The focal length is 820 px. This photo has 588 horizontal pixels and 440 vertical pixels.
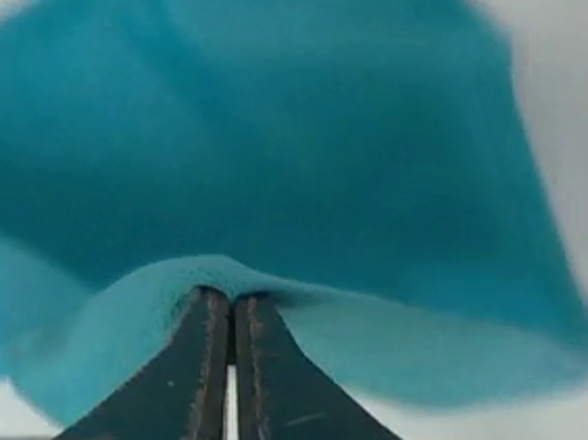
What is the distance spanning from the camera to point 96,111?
1.502 ft

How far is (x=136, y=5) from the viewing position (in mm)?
443

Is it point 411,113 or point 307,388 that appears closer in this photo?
point 307,388

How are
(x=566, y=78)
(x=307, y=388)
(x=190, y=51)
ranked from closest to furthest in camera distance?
(x=307, y=388), (x=566, y=78), (x=190, y=51)

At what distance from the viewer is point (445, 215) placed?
396 millimetres

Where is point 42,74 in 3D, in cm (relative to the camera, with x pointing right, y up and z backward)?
(-14.9, 8.6, -47.2)

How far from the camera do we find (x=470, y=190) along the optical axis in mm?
392

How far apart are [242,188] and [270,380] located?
0.334 meters

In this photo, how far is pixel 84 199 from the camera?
1.478 feet

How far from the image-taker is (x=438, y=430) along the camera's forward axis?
16.61 inches

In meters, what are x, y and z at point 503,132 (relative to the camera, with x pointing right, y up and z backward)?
(0.097, 0.041, -0.386)

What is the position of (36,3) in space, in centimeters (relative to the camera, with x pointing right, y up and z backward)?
(-15.4, 13.0, -47.6)

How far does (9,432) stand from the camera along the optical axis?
52.8 cm

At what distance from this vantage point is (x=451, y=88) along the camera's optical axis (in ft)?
1.280

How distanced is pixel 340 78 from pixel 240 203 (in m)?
0.083

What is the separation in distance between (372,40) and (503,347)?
0.159 meters

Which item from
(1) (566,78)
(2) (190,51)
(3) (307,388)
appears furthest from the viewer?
(2) (190,51)

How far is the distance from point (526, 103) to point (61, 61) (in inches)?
10.22

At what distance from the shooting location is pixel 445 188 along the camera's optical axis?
39.5cm

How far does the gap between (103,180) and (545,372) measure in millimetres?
250

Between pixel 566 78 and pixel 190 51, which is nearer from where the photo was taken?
pixel 566 78
